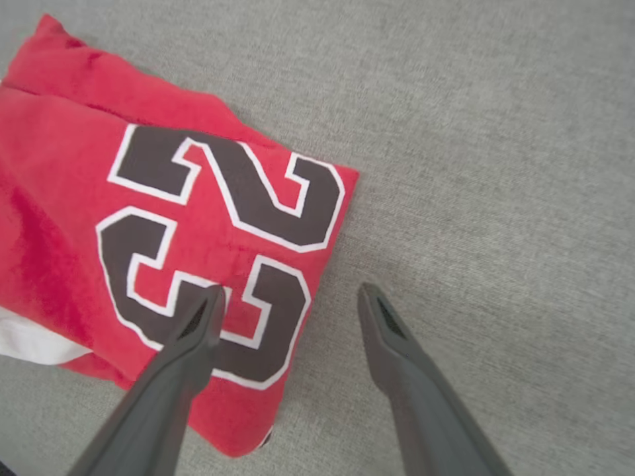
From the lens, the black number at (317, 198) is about 5 inches away.
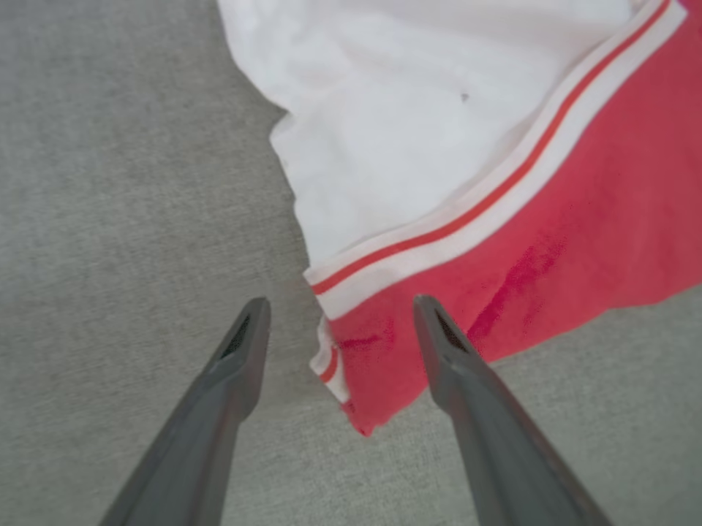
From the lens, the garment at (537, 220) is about 5 inches away.
